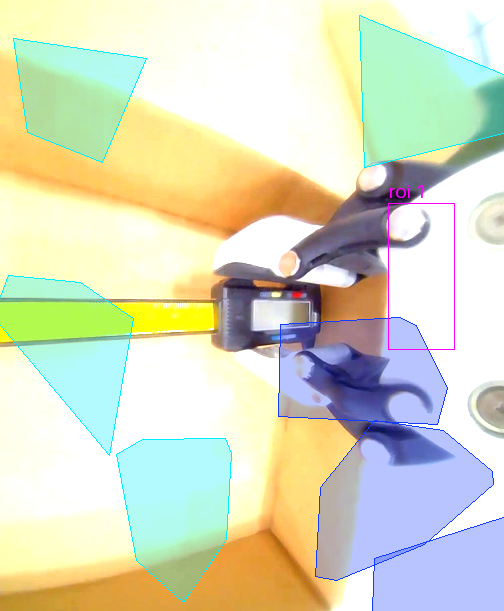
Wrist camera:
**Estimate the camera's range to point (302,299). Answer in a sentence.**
Its depth is about 12.8 centimetres.

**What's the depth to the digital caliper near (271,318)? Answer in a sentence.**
I'd say 11.9 centimetres.

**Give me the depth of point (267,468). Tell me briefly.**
About 16.6 centimetres.

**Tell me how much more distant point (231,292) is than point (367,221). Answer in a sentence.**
Depth difference is 4.2 centimetres.

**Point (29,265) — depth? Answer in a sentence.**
Point (29,265) sits about 10.0 centimetres away.

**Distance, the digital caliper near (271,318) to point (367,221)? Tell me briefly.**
About 6.4 centimetres.

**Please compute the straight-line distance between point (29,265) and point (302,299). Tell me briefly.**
12.9 centimetres or so.

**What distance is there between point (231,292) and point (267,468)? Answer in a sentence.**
It's about 13.3 centimetres.

